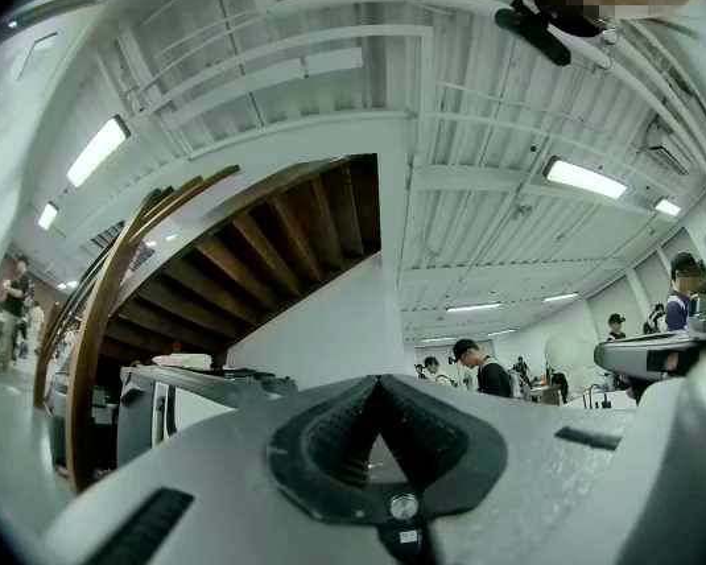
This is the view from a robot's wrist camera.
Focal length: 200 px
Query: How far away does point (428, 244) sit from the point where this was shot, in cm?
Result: 240.9 centimeters
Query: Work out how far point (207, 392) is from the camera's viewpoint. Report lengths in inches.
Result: 25.9 inches
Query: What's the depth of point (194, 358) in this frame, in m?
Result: 0.836 meters
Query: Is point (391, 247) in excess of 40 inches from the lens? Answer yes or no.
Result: Yes
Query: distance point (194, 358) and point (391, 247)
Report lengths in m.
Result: 1.888 meters
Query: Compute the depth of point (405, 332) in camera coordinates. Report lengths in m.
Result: 5.124 meters
